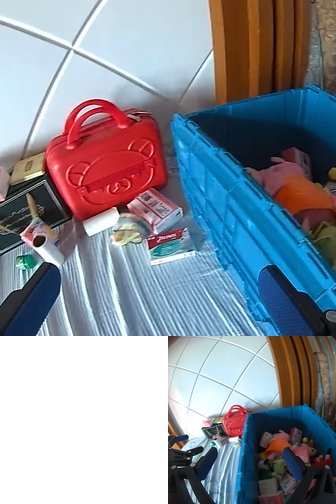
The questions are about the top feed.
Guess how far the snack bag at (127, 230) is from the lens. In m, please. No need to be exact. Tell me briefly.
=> Depth: 0.60m.
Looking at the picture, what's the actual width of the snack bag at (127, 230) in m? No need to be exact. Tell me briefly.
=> Around 0.08m, I'd say.
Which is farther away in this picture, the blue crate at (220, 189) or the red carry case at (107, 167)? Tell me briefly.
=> The red carry case is the farther one.
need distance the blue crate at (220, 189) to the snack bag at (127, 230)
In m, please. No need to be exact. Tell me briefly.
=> Straight line: 0.33m.
